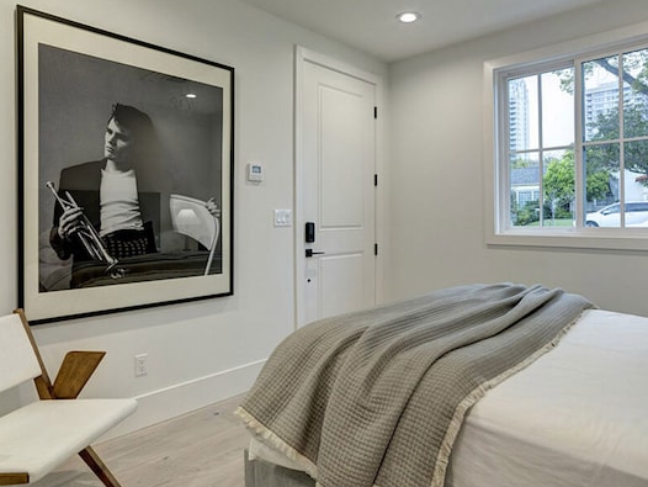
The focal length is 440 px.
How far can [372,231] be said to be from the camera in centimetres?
392

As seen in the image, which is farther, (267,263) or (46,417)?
(267,263)

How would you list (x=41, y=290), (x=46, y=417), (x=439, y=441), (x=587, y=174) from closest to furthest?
1. (x=439, y=441)
2. (x=46, y=417)
3. (x=41, y=290)
4. (x=587, y=174)

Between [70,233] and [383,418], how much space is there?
1808 millimetres

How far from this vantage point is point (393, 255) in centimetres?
405

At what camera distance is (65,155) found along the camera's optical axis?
2199 mm

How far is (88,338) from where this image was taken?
92.1 inches

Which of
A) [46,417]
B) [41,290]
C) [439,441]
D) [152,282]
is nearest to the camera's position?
[439,441]

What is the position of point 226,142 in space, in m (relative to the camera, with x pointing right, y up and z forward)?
(-0.62, 0.65, 2.84)

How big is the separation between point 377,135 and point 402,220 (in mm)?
798

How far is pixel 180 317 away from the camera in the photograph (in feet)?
8.88

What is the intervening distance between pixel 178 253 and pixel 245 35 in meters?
1.53

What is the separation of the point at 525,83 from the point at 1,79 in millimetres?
3294

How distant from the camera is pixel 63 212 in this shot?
2.20 meters

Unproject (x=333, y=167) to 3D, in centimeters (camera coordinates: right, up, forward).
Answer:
(8, 63, 358)

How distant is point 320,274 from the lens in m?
3.54

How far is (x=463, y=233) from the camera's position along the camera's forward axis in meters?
3.54

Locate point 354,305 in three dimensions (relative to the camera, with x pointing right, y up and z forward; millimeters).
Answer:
(265, -526, 3796)

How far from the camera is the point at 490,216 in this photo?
11.0ft

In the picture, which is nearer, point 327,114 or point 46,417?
point 46,417

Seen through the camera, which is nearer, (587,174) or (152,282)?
(152,282)

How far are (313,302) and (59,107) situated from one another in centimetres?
210

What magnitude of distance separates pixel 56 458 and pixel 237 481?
0.78 metres
